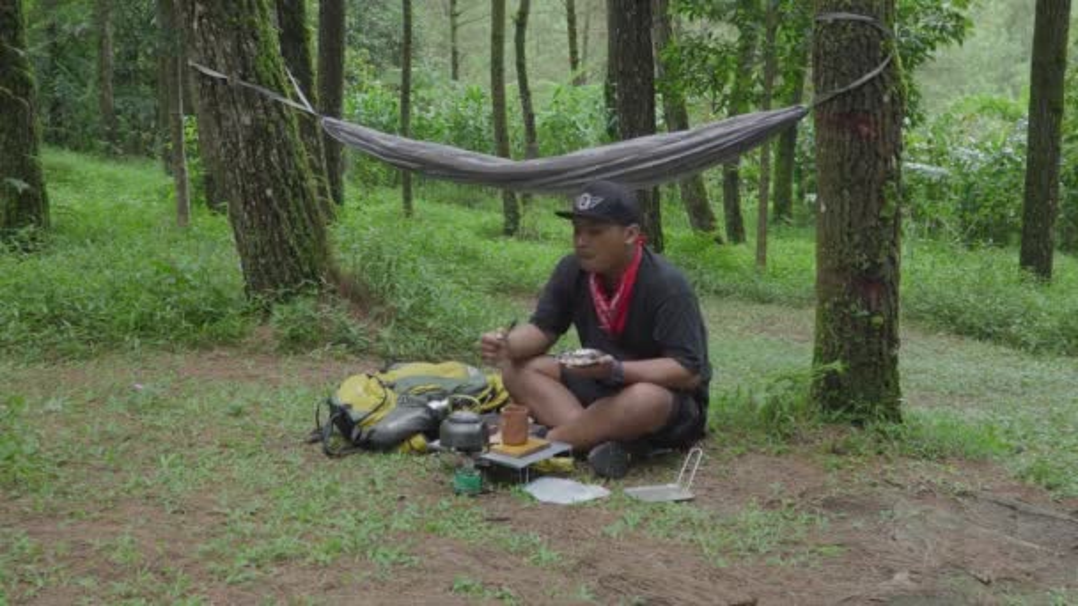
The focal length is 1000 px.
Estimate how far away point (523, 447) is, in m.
3.250
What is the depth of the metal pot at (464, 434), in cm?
328.3
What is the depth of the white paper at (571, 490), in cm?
316.0
